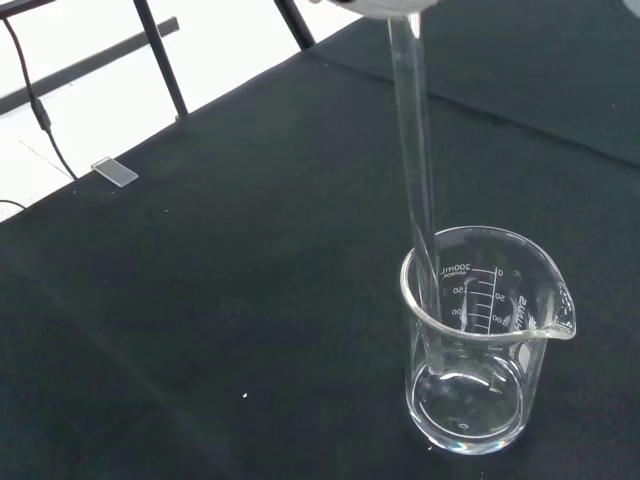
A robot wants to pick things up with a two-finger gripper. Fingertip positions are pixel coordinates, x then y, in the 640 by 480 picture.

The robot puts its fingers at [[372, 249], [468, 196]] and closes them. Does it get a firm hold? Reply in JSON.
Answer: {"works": true}

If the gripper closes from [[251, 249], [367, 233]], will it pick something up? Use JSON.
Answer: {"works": false, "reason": "misses"}

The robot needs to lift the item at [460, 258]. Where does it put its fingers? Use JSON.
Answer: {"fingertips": [[386, 323], [579, 349]]}

